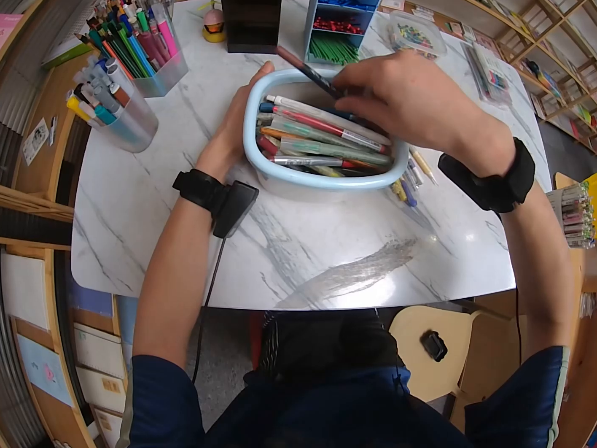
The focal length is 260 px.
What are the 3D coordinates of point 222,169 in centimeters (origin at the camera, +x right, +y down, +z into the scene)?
(-8.8, -6.3, 28.8)

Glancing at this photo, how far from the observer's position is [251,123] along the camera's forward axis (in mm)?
223

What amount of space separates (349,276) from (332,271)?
2.4cm

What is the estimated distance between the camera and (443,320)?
0.64 metres

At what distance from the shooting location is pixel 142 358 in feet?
0.74

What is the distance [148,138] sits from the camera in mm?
313

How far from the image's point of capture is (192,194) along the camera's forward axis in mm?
270

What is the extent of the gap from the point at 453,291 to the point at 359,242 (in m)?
0.18

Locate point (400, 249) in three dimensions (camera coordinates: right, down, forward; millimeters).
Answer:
(145, 37, 350)

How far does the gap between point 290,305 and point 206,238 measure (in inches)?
5.30

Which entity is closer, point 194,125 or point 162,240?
point 162,240

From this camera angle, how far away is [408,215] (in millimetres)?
355

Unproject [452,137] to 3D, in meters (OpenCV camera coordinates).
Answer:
(0.110, -0.062, 0.155)

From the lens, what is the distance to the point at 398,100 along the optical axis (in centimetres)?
16.4

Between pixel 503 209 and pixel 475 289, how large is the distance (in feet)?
0.87

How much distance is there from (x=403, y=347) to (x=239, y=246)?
556mm

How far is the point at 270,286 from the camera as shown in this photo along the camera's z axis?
12.78 inches

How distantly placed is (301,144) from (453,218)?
0.921 ft

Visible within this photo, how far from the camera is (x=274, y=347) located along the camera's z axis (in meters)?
0.44
